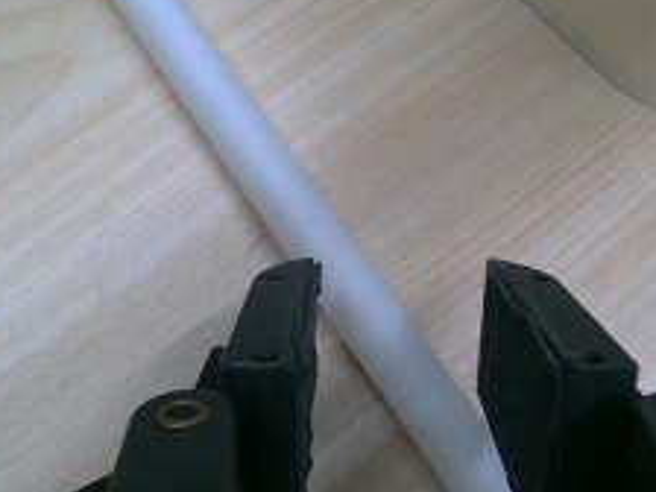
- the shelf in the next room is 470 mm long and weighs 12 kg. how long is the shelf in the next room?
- 470 mm
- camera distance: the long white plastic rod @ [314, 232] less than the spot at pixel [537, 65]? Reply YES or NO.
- YES
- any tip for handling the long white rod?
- hold it squarely across its width near the middle so it doesn't roll or tip.
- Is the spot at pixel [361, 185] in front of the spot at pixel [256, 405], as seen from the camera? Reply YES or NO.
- NO
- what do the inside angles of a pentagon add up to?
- they add up to 540 degrees.
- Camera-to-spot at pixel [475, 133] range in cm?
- 14.2 cm
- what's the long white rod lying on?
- a light wood-grain surface
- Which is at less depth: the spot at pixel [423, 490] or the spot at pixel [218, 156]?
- The spot at pixel [423, 490]
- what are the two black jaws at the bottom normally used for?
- grasping and picking things up
